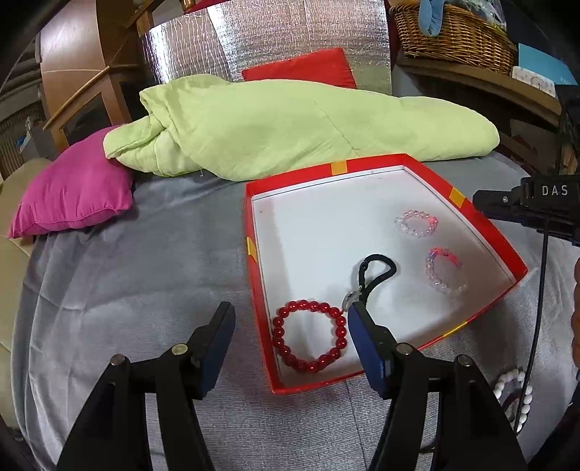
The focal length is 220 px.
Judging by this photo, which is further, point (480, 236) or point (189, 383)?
point (480, 236)

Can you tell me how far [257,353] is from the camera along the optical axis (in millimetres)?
170

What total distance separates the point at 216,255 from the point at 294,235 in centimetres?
9.7

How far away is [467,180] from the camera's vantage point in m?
0.29

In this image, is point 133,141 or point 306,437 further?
point 133,141

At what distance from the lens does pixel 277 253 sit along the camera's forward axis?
0.778 feet

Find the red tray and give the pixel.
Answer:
(484,232)

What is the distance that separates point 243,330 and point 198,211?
0.760 feet

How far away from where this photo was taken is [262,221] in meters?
0.28

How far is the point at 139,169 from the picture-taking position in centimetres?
34.5

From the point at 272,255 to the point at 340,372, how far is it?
13.7cm

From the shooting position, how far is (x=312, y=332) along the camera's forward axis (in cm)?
17.2

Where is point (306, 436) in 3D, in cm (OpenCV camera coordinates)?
(1.2, 13.5, 11.7)

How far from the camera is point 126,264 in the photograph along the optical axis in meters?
0.28

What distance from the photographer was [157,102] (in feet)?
0.97

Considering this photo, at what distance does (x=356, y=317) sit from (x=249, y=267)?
12.0 cm

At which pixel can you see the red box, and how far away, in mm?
(258, 290), 192 mm

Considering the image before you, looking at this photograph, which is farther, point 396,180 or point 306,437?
point 396,180

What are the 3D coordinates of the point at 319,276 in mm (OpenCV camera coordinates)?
(28, 27, 208)
